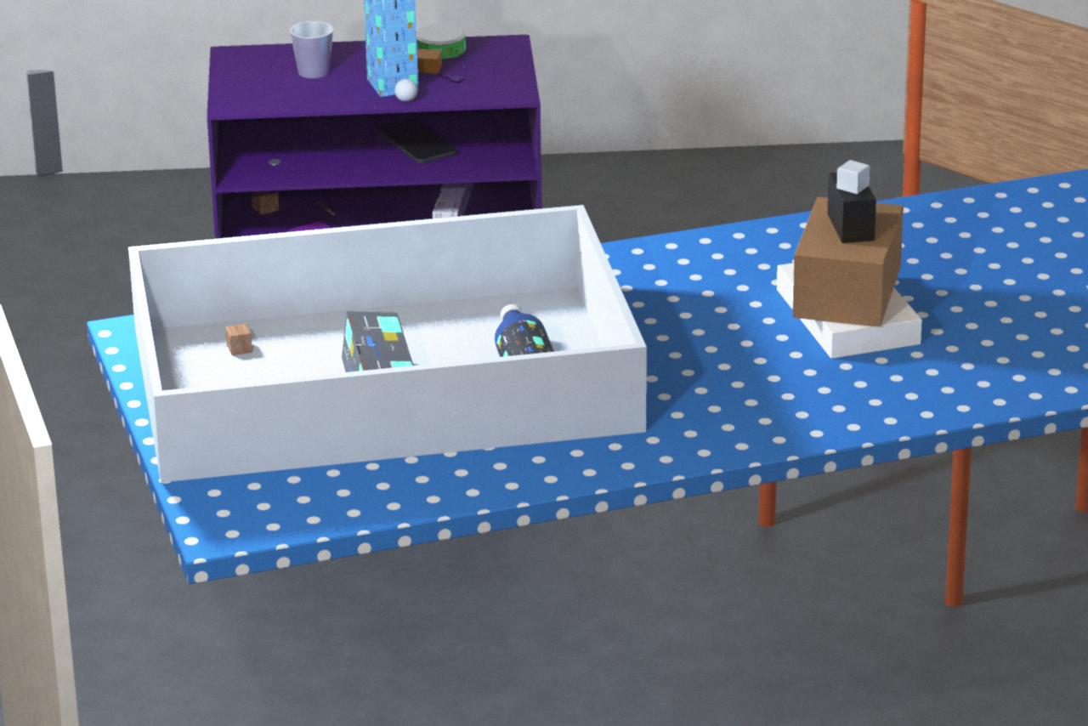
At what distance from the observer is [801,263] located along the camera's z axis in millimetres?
4250

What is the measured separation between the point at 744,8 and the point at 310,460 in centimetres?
289.0

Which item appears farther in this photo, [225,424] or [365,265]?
[365,265]

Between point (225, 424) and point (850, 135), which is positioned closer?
point (225, 424)

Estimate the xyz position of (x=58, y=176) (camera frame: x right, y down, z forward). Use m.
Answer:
(-0.991, -0.381, 6.786)

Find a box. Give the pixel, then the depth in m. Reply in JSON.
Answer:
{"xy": [847, 269], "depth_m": 4.237}

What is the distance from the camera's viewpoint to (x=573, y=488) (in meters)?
3.997

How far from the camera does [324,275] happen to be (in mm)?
4367

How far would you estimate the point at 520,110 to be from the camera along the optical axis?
5.755 meters

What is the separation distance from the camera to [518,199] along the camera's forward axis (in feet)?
18.866

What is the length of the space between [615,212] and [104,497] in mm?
1399

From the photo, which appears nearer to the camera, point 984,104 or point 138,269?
point 138,269

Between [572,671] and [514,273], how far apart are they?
38.82 inches

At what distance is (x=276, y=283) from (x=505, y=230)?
309 mm

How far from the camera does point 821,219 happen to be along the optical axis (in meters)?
4.332

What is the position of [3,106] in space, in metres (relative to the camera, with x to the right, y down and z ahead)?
(-1.091, -0.518, 6.718)

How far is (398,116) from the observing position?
18.830ft

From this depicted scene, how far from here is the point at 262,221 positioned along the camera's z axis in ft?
18.660
